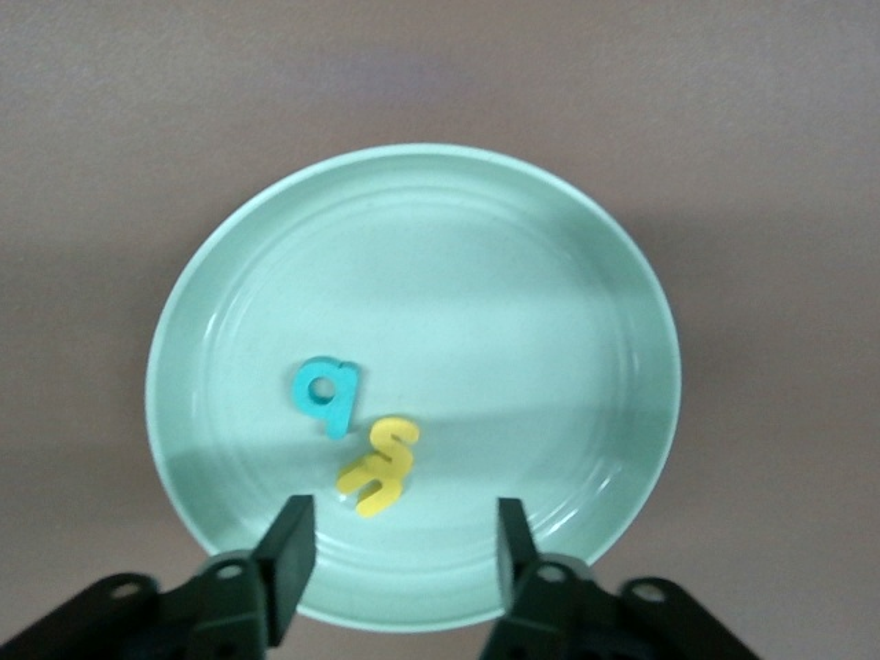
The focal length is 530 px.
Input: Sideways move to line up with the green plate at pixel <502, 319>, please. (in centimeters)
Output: 3.5 centimeters to the right
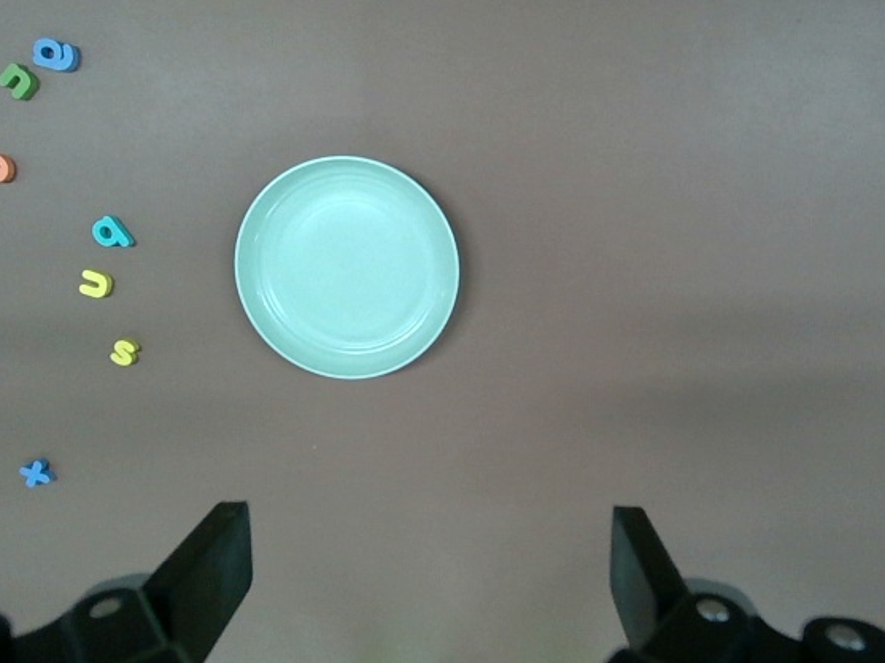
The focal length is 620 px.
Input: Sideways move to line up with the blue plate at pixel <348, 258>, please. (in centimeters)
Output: 10.3 centimeters to the left
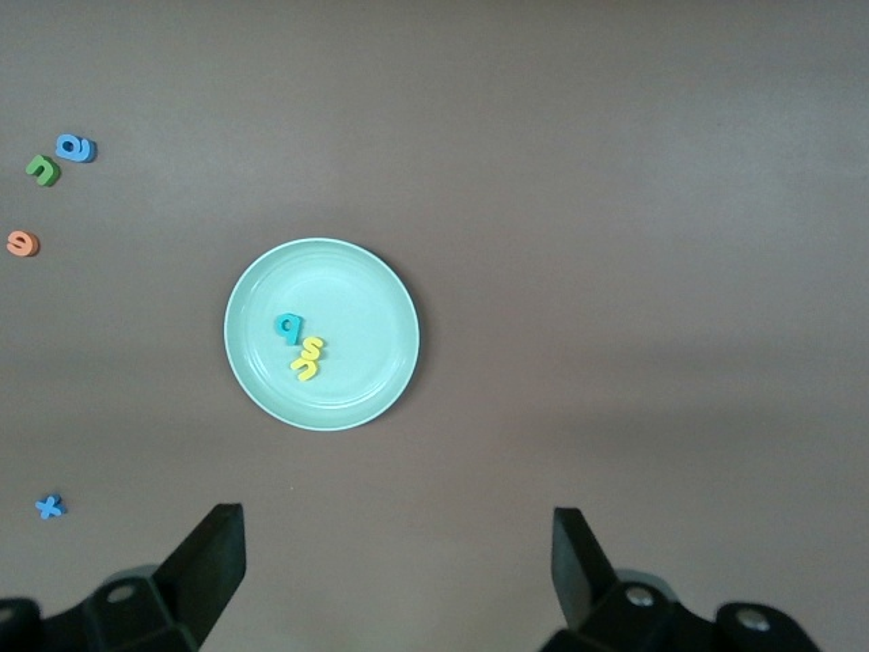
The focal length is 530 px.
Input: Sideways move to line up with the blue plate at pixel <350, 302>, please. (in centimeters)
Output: 7.5 centimeters to the left
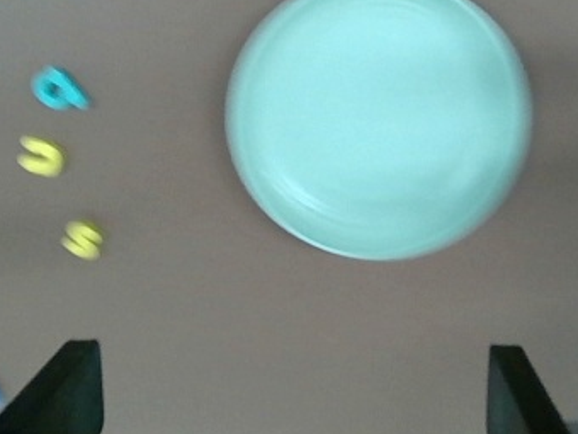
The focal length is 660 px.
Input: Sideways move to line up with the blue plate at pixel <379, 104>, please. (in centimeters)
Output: 3.9 centimeters to the right
